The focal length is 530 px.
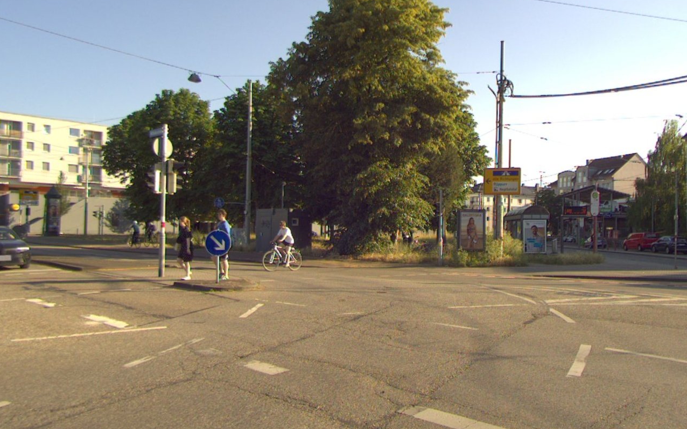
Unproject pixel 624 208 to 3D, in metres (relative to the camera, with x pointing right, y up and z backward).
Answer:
(38.04, 0.82, -69.90)

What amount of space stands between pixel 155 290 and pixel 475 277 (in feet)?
30.5

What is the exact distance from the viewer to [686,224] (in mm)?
55792

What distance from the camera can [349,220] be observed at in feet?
93.7

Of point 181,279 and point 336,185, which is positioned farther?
point 336,185

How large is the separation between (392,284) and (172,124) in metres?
40.9

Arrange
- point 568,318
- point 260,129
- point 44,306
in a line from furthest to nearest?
point 260,129
point 44,306
point 568,318

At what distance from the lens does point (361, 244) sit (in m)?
28.1

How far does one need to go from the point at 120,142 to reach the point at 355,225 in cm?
3349

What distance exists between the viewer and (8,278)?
1409 centimetres

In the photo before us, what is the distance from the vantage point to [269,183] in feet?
150

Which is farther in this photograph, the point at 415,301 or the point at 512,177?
the point at 512,177

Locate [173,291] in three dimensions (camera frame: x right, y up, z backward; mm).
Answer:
(-3492, -1525, -11138)

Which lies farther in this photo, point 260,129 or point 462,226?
point 260,129

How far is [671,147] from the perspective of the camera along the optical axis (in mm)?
63361

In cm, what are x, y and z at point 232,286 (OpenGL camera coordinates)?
(-256, -160, -1242)

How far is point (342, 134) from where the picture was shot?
1125 inches

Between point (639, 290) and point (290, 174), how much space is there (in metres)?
38.7

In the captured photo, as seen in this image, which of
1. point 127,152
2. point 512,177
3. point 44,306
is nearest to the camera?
point 44,306

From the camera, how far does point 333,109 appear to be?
27239 millimetres

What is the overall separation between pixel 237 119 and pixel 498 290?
113 ft

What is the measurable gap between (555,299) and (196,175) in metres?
47.4

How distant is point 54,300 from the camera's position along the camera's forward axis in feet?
32.7
